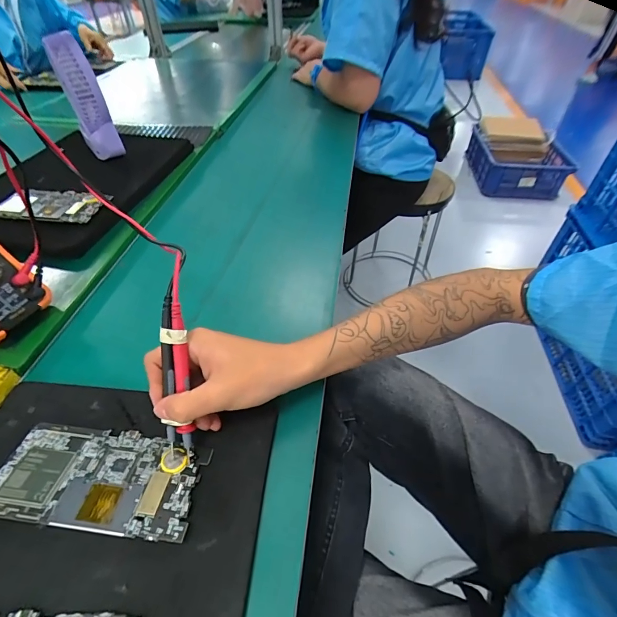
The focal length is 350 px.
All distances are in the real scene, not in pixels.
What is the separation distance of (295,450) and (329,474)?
102 millimetres

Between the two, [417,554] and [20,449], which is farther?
[417,554]

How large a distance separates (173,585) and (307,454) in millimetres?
126

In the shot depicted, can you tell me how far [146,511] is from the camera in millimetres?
251

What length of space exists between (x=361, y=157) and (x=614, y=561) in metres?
0.946

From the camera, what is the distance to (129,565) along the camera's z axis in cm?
23.9

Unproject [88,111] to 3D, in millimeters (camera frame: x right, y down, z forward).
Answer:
(-359, -321, 558)

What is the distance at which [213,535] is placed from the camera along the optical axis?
25.5 cm

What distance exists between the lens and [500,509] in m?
0.405

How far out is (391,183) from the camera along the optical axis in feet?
3.422

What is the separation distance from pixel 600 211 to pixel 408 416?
3.974ft

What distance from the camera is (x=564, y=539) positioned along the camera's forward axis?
355 millimetres

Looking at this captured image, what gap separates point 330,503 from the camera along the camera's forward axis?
376 mm

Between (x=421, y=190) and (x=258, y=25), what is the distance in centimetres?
196.1

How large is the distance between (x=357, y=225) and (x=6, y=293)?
93.2cm

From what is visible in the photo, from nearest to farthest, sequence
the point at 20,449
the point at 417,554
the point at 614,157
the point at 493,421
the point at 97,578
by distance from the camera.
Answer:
1. the point at 97,578
2. the point at 20,449
3. the point at 493,421
4. the point at 417,554
5. the point at 614,157

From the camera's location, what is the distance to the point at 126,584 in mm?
232

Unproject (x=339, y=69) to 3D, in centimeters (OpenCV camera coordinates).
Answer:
(7.7, -59.4, 85.5)

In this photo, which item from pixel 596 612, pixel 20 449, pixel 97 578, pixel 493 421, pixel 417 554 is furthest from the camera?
pixel 417 554

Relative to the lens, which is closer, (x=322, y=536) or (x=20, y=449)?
(x=20, y=449)

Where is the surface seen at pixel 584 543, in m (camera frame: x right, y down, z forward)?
(0.259, 0.220, 0.343)

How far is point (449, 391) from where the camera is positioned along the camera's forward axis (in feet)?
1.444
